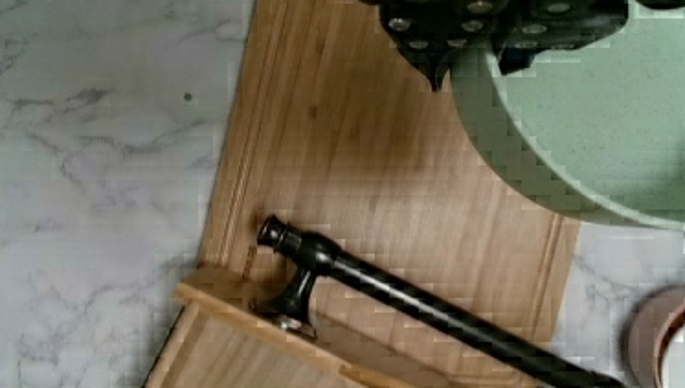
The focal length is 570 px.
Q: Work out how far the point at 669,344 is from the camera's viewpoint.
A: ~0.429 meters
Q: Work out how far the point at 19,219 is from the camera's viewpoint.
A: ~0.474 meters
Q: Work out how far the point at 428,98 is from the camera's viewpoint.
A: ~0.461 meters
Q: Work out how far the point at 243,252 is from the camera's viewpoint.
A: ~0.461 meters
